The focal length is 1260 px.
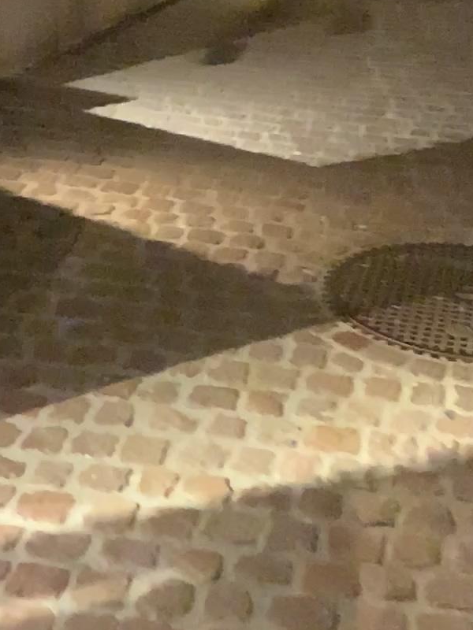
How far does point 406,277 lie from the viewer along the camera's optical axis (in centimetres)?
323

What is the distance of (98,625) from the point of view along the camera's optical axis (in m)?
2.00

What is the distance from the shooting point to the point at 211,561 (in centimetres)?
215

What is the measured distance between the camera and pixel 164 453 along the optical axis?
2443 millimetres

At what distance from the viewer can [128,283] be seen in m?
3.13

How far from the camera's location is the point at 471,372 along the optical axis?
109 inches

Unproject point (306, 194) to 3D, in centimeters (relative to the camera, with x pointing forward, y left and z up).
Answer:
(376, -21, 36)

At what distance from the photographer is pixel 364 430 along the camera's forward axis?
255cm

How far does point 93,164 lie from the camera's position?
3918mm

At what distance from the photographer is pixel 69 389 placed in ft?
8.71

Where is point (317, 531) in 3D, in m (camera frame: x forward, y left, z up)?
(2.24, -0.14, -0.38)

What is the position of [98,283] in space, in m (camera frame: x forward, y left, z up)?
(3.13, 0.34, 0.08)
